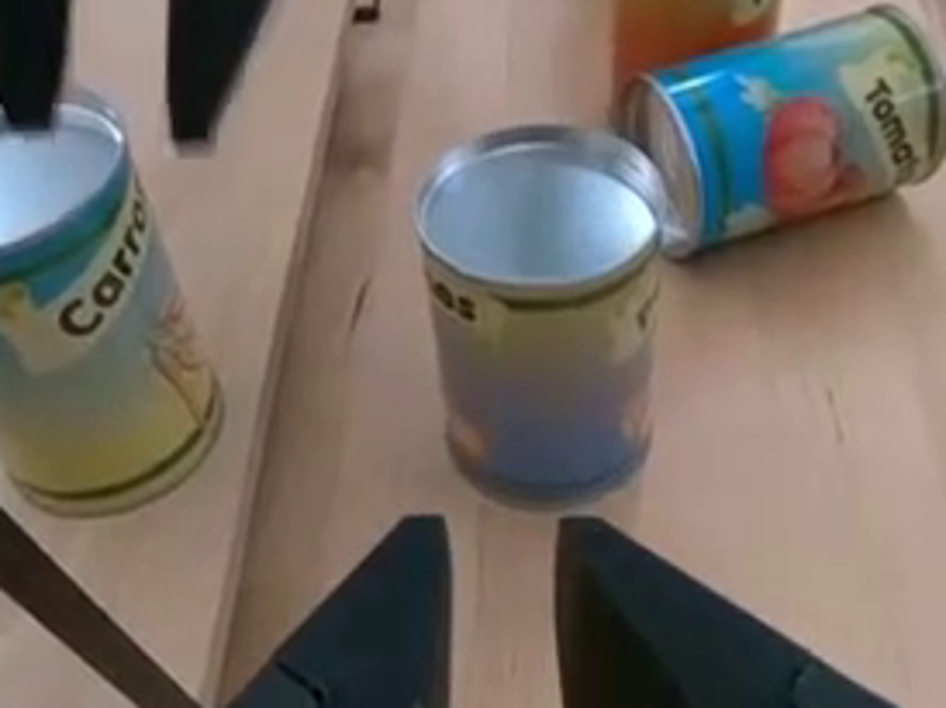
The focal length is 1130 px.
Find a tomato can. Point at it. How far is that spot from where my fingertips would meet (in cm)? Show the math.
Where the fingertips would meet: pixel (516, 586), depth ≈ 10.9 cm
Tomato can: pixel (806, 126), depth ≈ 38.0 cm
Forward = object depth − fingertip depth = 38.0 − 10.9 = 27.1 cm
Right of the fingertips ≈ 12.5 cm
Down from the fingertips ≈ -11.0 cm
Straight-line distance = √(forward² + right² + down²) = √(27.1² + 12.5² + (-11.0)²) = 31.8 cm
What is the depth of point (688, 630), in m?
0.080
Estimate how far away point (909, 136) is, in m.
0.389
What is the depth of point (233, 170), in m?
0.417
